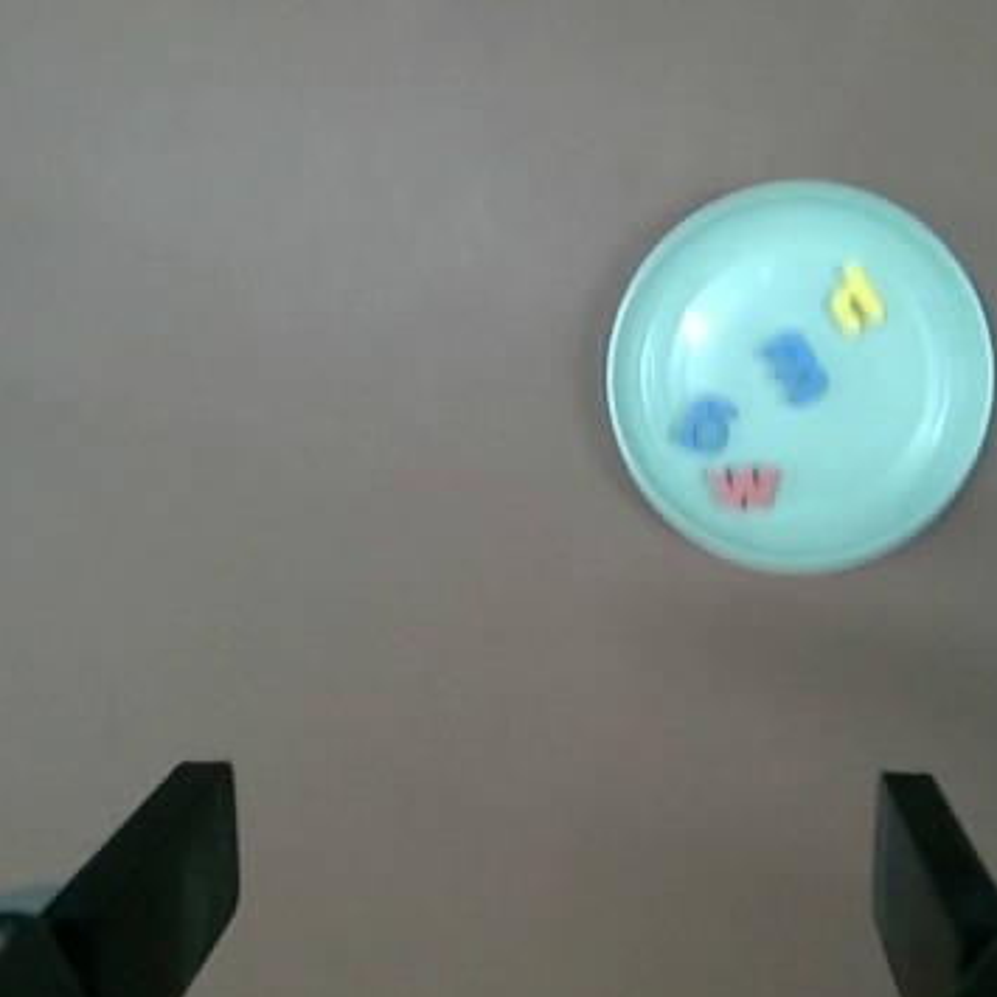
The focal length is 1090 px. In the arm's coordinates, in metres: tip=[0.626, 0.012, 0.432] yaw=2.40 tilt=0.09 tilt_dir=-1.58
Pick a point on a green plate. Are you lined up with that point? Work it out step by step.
Green plate: at (801, 344)
Spot straight below the gripper: (657, 509)
Gap right in the picture: about 0.079 m
Gap up in the picture: about 0.089 m
Picture right, in the arm's axes = (cos(yaw), sin(yaw)) = (cos(2.40), sin(2.40)) = (-0.737, 0.675)
Picture up, in the arm's axes = (-sin(yaw), cos(yaw)) = (-0.675, -0.737)
Move = gap right * picture right + gap up * picture up = 0.079 * (-0.737, 0.675) + 0.089 * (-0.675, -0.737) = (-0.118, -0.012) m
Goal = tip + move = (0.626, 0.012) + (-0.118, -0.012) = (0.508, 0.000) m
Length of the move = sqrt((-0.118)^2 + (-0.012)^2) = 0.119 m
Lined up (within 0.02 m)? 0.119 >= 0.02, so no
